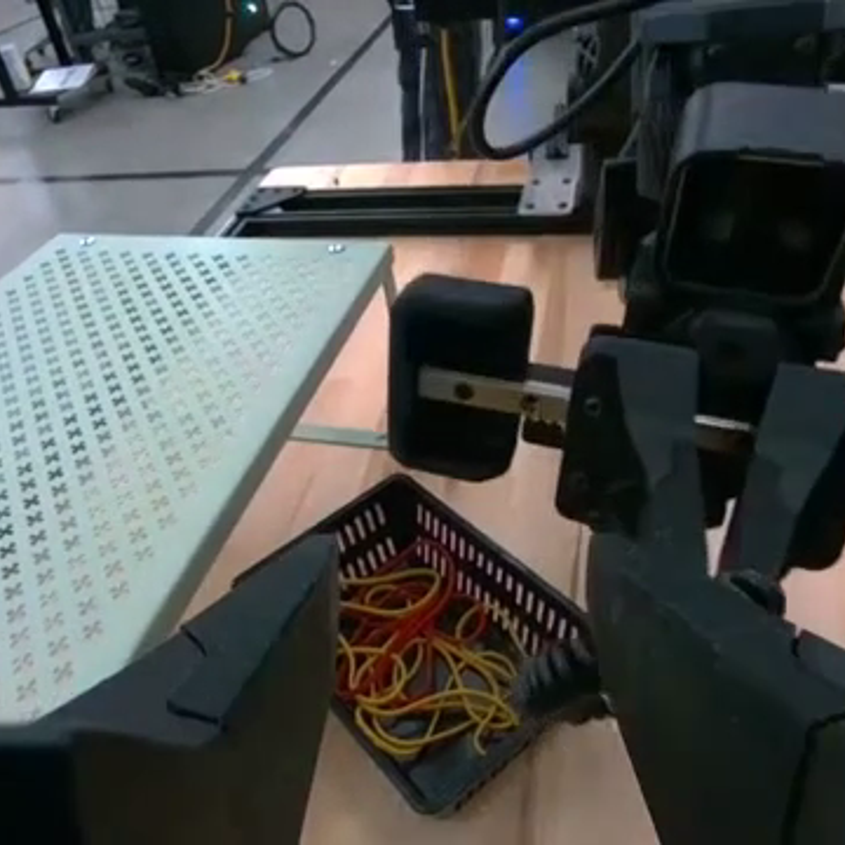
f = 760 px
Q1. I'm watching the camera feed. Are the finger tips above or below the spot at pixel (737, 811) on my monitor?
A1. In the picture, the finger tips are above the spot at pixel (737, 811).

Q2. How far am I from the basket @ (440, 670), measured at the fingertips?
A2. The gap is 29.6cm.

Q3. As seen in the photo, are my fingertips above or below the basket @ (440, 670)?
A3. The fingertips appear above the basket @ (440, 670) in the photo.

